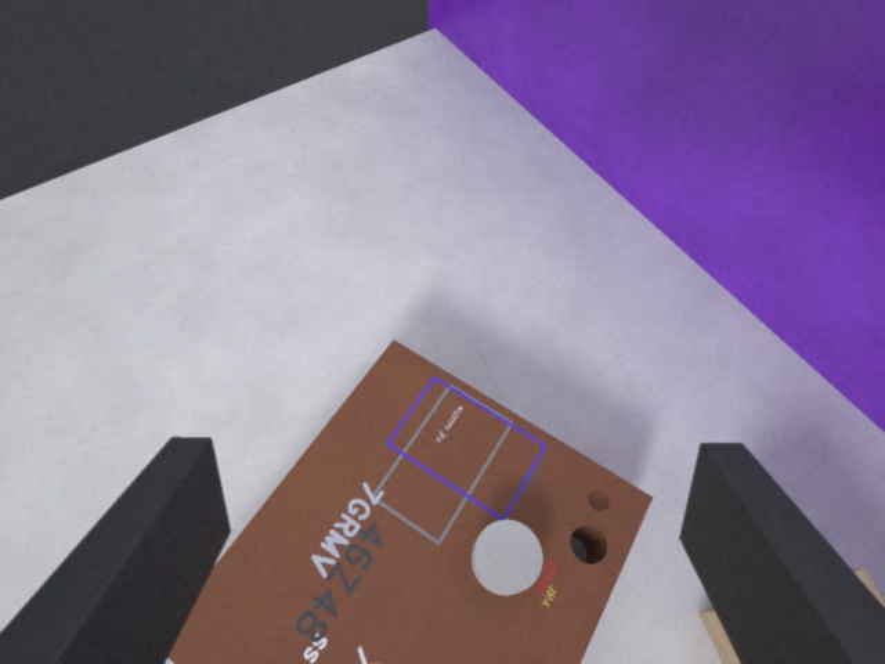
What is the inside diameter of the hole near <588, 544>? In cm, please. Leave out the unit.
2

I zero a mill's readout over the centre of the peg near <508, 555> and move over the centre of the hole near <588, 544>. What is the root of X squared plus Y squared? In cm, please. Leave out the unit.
5

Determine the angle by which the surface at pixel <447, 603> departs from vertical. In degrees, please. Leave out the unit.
90

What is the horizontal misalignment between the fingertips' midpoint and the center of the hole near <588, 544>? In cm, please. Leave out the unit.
10

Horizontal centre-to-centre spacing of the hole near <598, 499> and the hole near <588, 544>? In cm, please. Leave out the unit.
3

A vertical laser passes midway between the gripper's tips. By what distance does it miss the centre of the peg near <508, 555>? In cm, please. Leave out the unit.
5

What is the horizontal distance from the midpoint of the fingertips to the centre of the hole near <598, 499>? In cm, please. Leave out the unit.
11

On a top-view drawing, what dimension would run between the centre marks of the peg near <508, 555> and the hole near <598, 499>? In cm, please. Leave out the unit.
7

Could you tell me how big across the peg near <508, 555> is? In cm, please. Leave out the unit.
4

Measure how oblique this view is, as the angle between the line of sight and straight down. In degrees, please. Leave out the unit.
29

